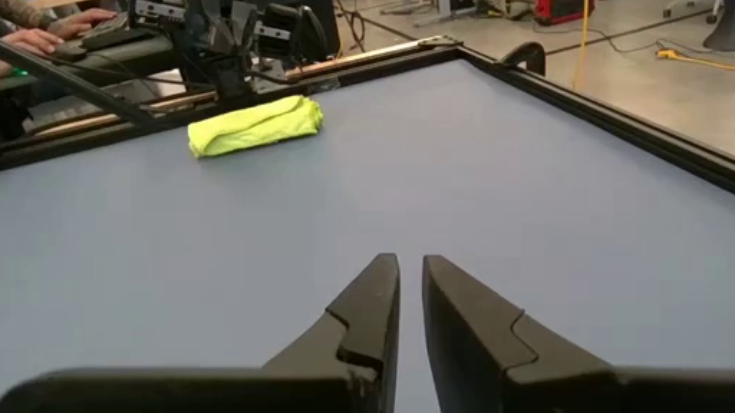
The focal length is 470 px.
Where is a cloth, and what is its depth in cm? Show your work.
Position in the image: (284, 119)
Opposite edges: (190, 139), (320, 111)
Size in pixels = √((320 - 190)² + (139 - 111)²) = 133 px
Physical size ≈ 17.9 cm
Distance from the camera = focal length × physical size / size in pixels = 470 × 17.9 / 133 = 63.3 cm
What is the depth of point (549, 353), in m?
0.061
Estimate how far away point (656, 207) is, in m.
0.364
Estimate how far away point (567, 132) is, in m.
0.504
